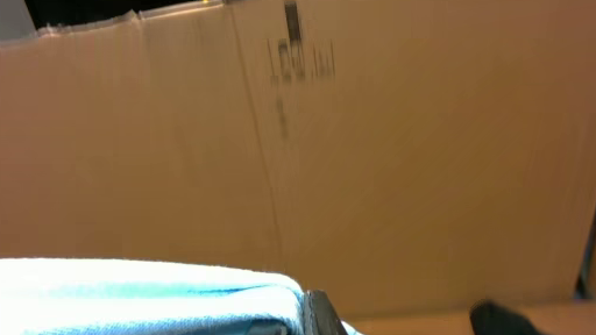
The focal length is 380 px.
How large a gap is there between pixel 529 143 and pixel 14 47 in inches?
35.94

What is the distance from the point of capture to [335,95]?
653mm

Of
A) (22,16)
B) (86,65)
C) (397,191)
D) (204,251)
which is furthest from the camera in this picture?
(22,16)

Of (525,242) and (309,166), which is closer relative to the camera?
(309,166)

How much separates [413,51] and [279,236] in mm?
445

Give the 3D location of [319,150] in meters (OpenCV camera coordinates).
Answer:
(0.040, -0.031, 0.704)

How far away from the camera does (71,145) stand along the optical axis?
70.7 cm

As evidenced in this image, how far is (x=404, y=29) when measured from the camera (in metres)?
0.60

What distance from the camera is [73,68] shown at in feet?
2.10

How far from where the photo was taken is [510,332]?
2.576 feet

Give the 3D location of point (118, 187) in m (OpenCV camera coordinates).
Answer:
(-0.359, 0.041, 0.749)

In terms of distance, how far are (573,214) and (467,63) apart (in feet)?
1.34

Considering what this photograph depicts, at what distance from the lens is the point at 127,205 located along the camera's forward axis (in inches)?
30.28

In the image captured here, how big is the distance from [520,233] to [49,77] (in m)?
0.95

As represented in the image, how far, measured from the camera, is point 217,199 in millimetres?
759

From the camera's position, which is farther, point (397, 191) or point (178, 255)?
point (178, 255)

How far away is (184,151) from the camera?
70.9 cm

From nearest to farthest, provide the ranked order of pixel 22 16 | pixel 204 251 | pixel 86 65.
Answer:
pixel 86 65
pixel 204 251
pixel 22 16

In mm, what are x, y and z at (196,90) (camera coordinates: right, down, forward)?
(-176, -134, 653)

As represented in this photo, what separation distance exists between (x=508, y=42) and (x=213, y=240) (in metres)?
0.66

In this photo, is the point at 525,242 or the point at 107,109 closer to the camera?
the point at 107,109

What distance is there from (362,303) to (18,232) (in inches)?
31.03

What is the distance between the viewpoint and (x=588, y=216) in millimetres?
763
